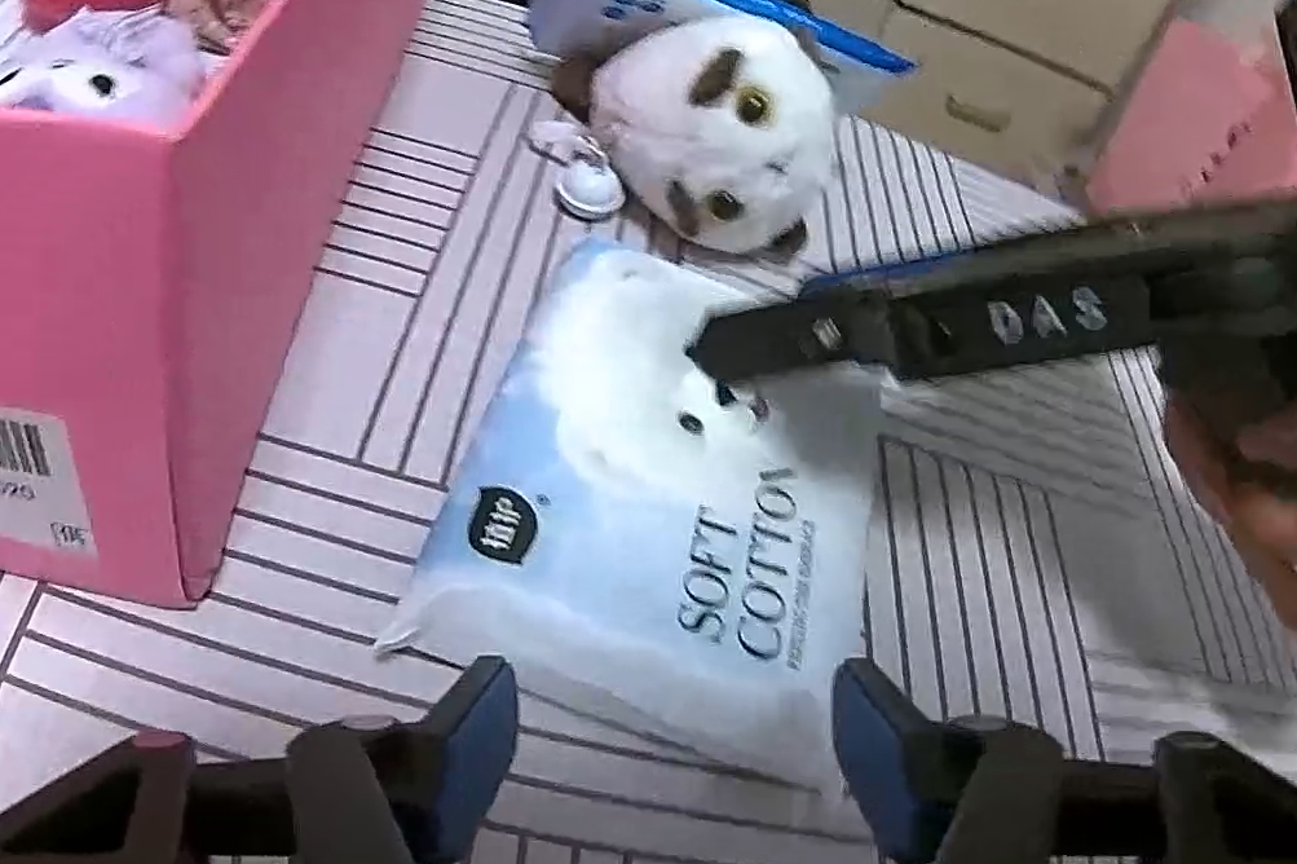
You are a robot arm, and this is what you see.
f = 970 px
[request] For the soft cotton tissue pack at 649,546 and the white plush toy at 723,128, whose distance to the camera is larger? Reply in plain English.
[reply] It would be the white plush toy.
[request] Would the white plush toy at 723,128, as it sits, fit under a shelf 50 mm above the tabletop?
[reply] No
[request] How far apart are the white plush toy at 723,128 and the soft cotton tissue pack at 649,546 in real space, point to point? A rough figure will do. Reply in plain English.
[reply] Best guess: 132 mm.
